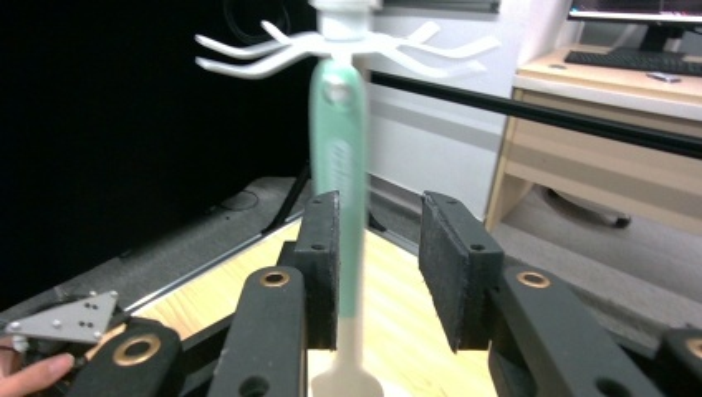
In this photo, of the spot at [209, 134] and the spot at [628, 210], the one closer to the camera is the spot at [628, 210].
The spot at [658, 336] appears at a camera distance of 1.22 m.
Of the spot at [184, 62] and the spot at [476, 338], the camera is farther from the spot at [184, 62].
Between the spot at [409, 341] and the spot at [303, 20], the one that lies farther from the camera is the spot at [303, 20].
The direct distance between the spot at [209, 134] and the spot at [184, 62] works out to 0.32 m.
